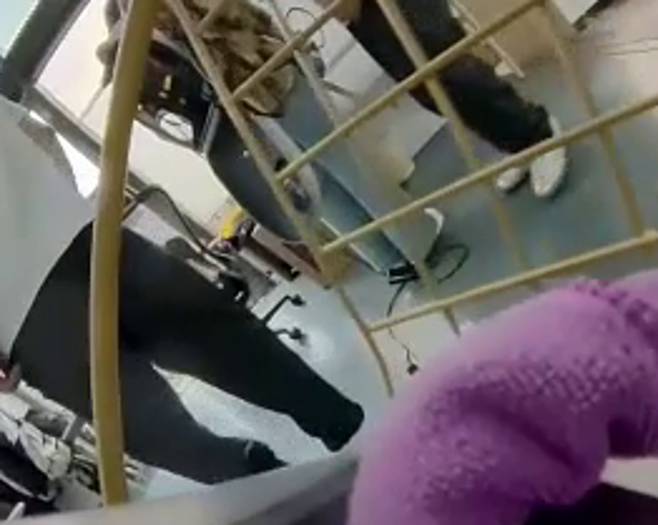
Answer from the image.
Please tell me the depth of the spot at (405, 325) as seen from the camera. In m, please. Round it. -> ~1.14 meters
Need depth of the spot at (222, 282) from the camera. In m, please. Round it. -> ~1.83 meters
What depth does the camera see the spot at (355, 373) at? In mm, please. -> ~1276 millimeters
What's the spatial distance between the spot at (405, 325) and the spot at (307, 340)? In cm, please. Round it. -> ~76 centimeters
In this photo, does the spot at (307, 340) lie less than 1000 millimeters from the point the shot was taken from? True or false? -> False
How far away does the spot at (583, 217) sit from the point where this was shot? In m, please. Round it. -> ~0.76 meters
